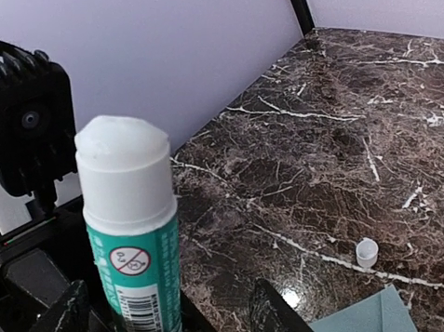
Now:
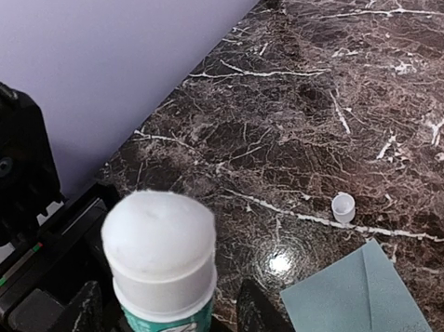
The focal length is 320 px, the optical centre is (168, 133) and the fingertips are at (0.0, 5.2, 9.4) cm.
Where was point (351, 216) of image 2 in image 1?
[373, 261]
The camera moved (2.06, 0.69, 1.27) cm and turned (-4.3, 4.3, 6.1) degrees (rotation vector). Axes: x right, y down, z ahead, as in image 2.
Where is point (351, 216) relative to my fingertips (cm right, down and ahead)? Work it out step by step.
In image 1: (373, 261)
Lens distortion: too large to triangulate
Depth by eye ≈ 28.0 cm
Right of the camera ≈ 18.5 cm
Down from the camera ≈ 8.3 cm
From the fingertips = (right, down, depth) - fingertips = (18.5, 8.3, 28.0) - (0.0, 5.2, 9.4) = (18.5, 3.1, 18.6) cm
Would the fingertips close on that exact spot? no
